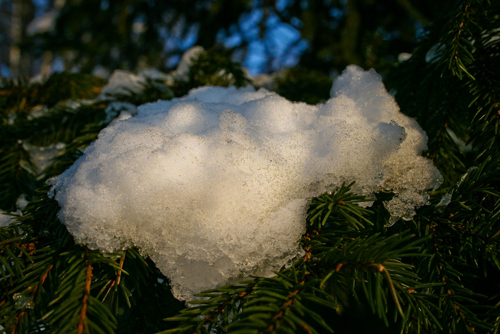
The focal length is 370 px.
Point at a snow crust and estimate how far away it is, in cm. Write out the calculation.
Position in the image: (238, 175)
Edge pixels: (60, 214), (424, 136)
Span in the image = √((424 − 60)² + (214 − 136)²) = 372 px
Actual span ≈ 17.0 cm
Distance from the camera = focal length × actual span / span in the image = 370 × 17.0 / 372 = 16.9 cm
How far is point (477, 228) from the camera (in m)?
0.160
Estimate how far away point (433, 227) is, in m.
0.176
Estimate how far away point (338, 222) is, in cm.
16.8
